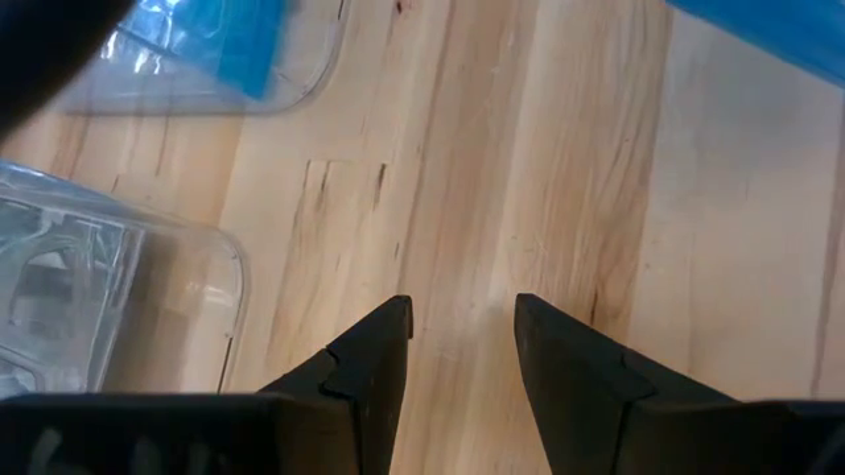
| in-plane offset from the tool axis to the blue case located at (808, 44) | 100 millimeters right, 67 millimeters up. |
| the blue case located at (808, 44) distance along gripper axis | 39 millimeters. |
